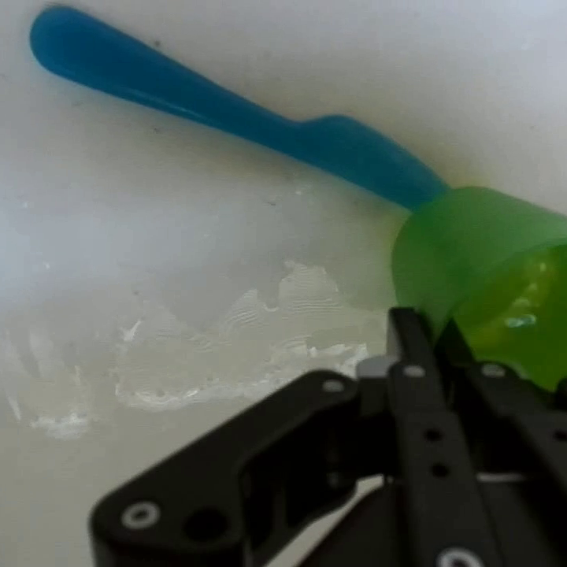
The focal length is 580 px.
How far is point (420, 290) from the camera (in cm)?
17.0
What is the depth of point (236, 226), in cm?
22.3
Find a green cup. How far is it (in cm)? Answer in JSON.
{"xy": [564, 300], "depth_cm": 19.2}
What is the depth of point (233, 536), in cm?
8.6
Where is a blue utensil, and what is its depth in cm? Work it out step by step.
Location: (81, 48)
Opposite edges: (32, 28), (443, 191)
Size in pixels = sqrt((443 - 32)**2 + (191 - 28)**2) = 442 px
Actual size ~ 15.5 cm
Depth = focal length * actual size / size in pixels = 580 * 15.5 / 442 = 20.3 cm
